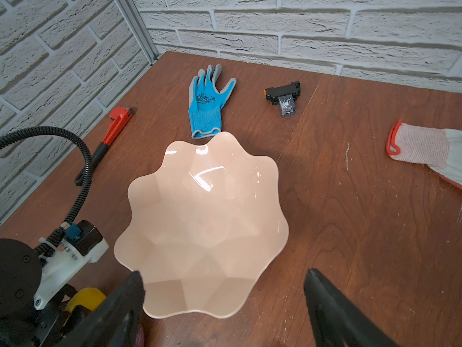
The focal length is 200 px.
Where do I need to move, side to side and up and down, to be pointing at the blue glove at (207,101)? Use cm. left: 3.6 cm and up: 1.0 cm
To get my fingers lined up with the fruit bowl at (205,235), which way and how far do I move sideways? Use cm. left: 2.8 cm
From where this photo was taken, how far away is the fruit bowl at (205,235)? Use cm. 32.1 cm
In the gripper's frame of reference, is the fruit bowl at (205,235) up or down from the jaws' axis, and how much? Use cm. down: 14.8 cm
